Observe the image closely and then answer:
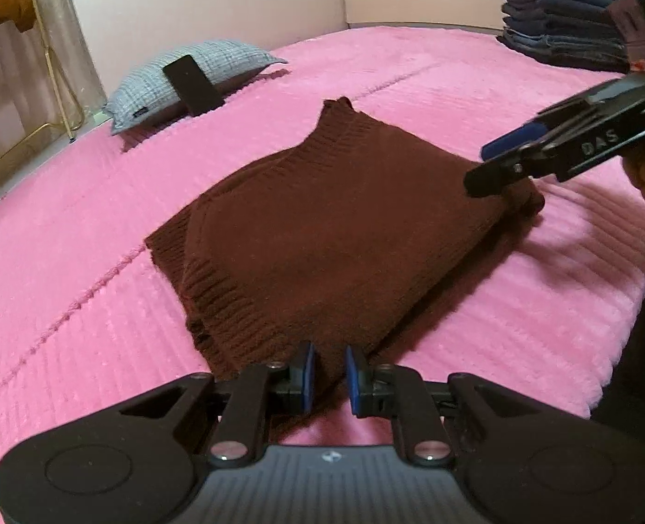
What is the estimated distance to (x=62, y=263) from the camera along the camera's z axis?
352mm

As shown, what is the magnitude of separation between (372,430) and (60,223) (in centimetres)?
56.2

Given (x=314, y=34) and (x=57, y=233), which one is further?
(x=314, y=34)

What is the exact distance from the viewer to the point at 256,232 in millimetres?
243

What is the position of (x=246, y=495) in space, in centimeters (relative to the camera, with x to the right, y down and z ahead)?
(-1.3, 3.9, 4.8)

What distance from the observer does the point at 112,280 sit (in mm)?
298

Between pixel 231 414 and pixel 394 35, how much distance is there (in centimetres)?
119.5

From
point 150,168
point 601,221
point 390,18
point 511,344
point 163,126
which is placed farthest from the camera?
point 390,18

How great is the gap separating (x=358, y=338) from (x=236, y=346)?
6.7 centimetres

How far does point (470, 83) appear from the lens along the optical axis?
19.58 inches

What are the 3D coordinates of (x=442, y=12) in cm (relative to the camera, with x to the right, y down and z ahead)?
(46.3, -99.5, 105.2)

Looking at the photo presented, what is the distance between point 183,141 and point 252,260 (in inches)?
16.98

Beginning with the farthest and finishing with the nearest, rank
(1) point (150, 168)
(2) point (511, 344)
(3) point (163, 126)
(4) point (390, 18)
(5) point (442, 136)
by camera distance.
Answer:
(4) point (390, 18) > (3) point (163, 126) > (1) point (150, 168) > (5) point (442, 136) > (2) point (511, 344)

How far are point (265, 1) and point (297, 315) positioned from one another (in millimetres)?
1486

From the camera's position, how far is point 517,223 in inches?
9.28

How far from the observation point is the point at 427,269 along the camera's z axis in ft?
0.627

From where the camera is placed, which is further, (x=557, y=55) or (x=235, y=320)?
(x=557, y=55)

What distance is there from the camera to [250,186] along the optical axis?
0.913 ft

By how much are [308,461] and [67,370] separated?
0.275 meters

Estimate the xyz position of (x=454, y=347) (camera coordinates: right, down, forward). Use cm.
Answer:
(7.3, 4.8, 17.9)

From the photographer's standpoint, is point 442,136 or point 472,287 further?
point 442,136

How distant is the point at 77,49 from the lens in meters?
0.934

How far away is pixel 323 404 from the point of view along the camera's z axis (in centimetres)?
16.7
